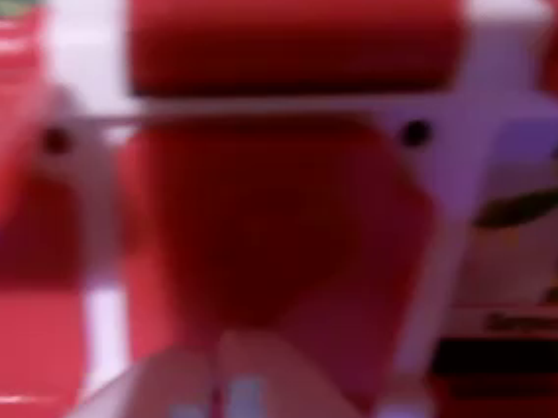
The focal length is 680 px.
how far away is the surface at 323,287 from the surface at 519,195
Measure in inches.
The distance from the surface at 519,195 to the surface at 323,287 is 0.9 inches.
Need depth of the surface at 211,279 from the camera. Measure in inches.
Along the camera's viewing axis, the surface at 211,279 is 2.6 inches out.
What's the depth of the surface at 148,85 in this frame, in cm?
The surface at 148,85 is at a depth of 5.7 centimeters.
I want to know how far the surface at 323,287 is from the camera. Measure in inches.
The surface at 323,287 appears at a camera distance of 2.6 inches.
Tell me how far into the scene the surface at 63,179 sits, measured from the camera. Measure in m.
The surface at 63,179 is at a depth of 0.061 meters.
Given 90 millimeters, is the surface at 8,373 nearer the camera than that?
yes
